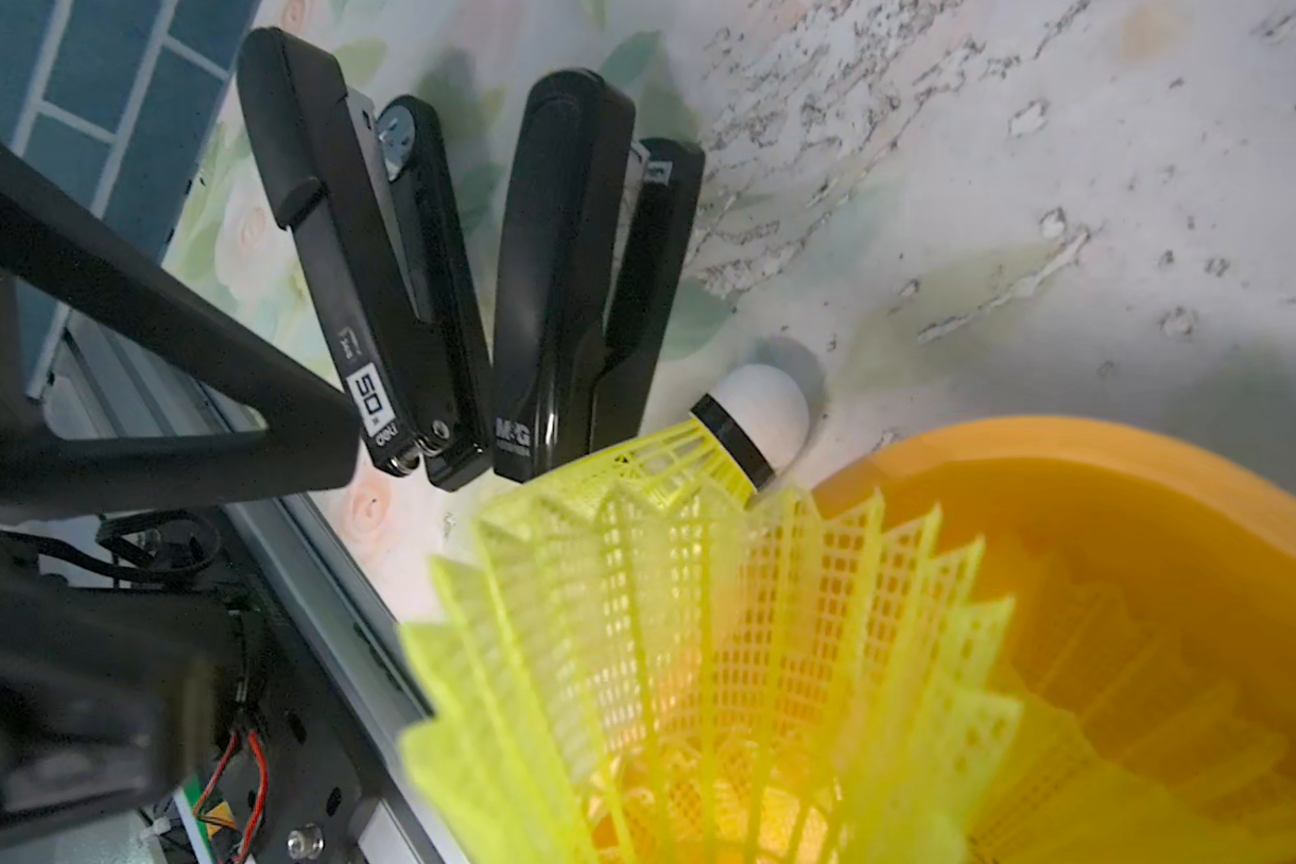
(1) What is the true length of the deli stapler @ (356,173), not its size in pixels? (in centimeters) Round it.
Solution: 15 centimeters
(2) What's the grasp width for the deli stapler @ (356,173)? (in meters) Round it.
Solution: 0.06 meters
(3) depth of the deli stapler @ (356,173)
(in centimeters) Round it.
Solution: 24 centimeters
